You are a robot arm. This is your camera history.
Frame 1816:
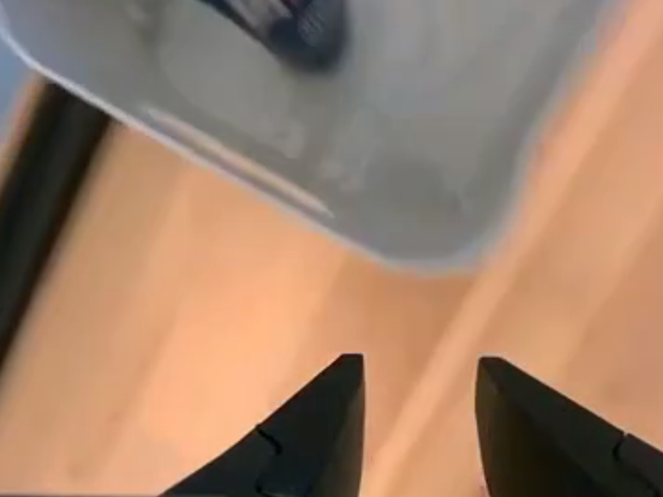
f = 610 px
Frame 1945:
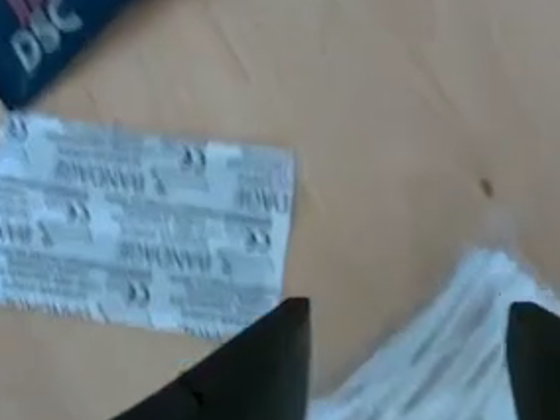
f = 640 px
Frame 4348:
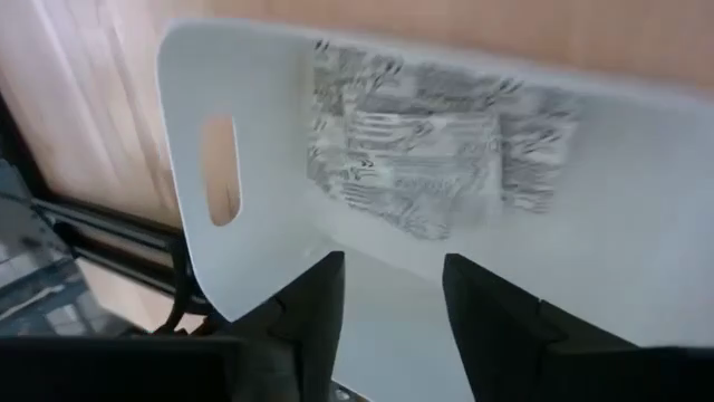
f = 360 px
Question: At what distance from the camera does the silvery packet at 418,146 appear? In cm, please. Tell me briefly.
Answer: 17.3 cm, roughly.

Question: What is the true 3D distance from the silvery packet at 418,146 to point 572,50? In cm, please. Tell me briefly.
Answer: roughly 7.1 cm

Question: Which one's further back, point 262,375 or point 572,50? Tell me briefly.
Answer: Point 572,50.

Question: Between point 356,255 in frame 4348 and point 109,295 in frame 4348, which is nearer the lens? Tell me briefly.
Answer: point 356,255 in frame 4348

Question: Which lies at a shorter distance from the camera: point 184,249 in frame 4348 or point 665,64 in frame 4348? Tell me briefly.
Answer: The closer one is point 665,64 in frame 4348.

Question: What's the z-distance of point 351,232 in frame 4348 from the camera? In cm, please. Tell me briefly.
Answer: Point 351,232 in frame 4348 sits about 22.2 cm away.

